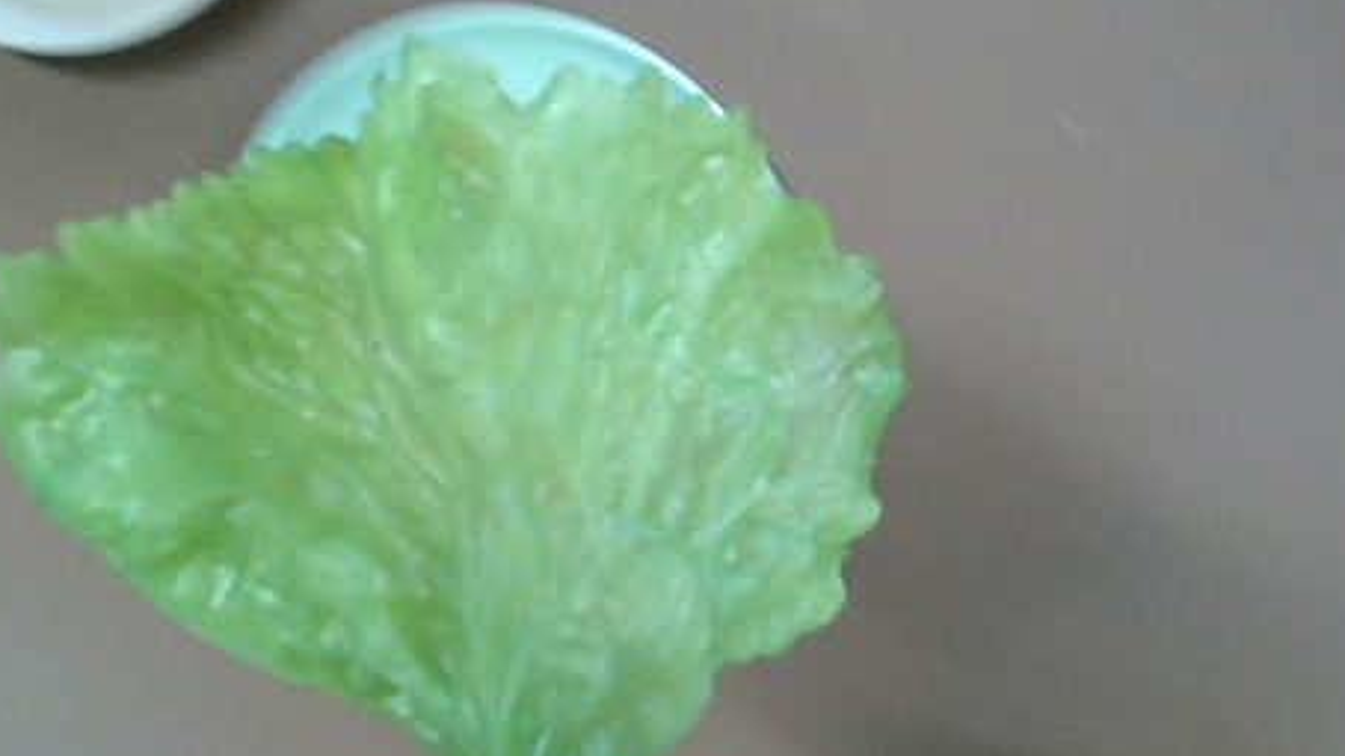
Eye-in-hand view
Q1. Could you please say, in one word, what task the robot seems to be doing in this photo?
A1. Moving

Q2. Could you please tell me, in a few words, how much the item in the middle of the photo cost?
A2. Sorry, I can't tell.

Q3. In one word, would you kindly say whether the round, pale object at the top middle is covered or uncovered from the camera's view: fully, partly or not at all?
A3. Partly

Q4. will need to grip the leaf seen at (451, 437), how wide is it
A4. 0.083 m or so.

